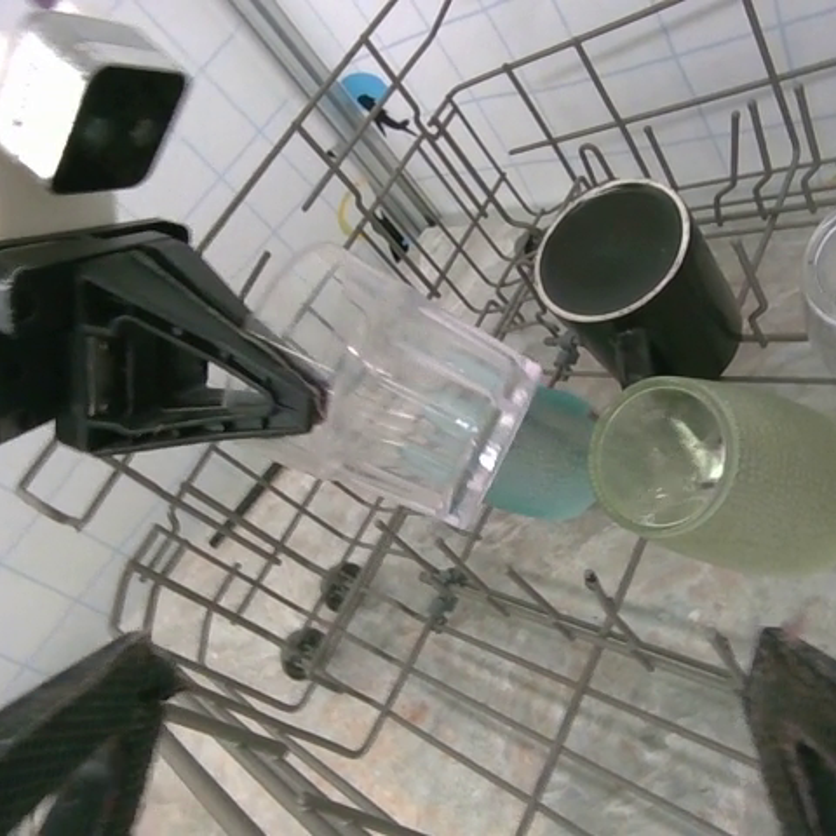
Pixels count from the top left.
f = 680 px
**Does the right half of the photo contain less or more of the black mug than the left half?**
More

**Suppose the gripper picks items starting from the bottom of the frame and working up. Which of the black mug or the teal cup located at <554, 462> does it pick second?**
The black mug

**Making a collage where they overlap and the real depth order is kept, which of the pale green cup located at <737, 471> or the teal cup located at <554, 462> goes behind?**
The teal cup

**Should a centred tool travel towards or away from the left side of the frame to grab the pale green cup located at <737, 471>?**
Away from

**Where would you grab the black mug, its left or right side, to pull it out toward the nearest side edge of the image?**
Right

**If a card slides sideways across the lens and the pale green cup located at <737, 471> is still visible after the teal cup located at <554, 462> is hidden, which side did the card come from, right or left?**
Left

